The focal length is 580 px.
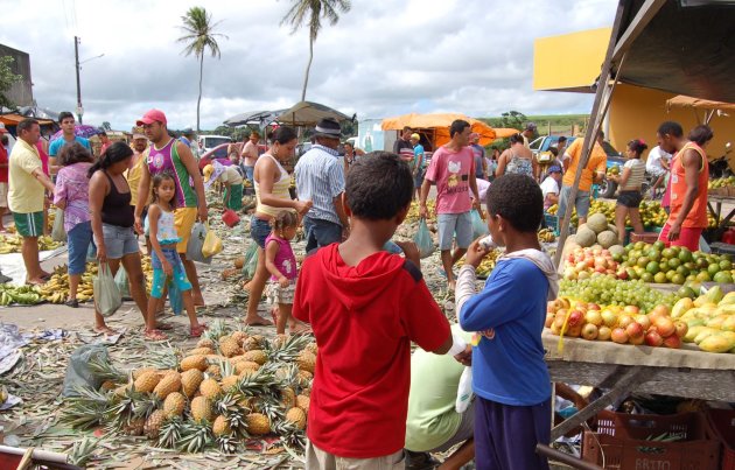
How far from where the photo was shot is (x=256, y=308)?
253 inches

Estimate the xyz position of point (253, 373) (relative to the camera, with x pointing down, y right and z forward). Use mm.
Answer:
(1023, -838, 4270)

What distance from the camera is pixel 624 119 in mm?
24750

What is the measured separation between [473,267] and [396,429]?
3.06 ft

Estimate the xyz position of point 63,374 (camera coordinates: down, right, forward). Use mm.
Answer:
(1245, -2703, 5152)

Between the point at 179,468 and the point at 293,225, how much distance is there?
2.68 m

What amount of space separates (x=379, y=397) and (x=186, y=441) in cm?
228

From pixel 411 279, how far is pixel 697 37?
4.36 m

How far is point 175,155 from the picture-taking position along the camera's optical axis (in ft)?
20.2

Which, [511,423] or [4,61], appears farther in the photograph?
[4,61]

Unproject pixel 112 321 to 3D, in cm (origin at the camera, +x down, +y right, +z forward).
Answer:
(100, -296, 672)

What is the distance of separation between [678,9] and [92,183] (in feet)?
18.0

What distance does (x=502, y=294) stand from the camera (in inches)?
99.8

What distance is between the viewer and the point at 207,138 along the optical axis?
112 ft

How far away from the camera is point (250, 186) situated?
57.6ft

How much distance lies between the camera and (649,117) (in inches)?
961

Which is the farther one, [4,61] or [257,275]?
[4,61]

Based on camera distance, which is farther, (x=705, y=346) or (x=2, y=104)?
(x=2, y=104)

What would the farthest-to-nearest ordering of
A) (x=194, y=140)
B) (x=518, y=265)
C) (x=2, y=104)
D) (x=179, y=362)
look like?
1. (x=2, y=104)
2. (x=194, y=140)
3. (x=179, y=362)
4. (x=518, y=265)

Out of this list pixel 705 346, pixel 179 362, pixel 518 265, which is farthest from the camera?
pixel 179 362

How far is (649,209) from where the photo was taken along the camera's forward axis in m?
10.1

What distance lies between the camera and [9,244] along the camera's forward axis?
1030 centimetres

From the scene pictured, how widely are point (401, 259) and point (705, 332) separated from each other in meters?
2.03
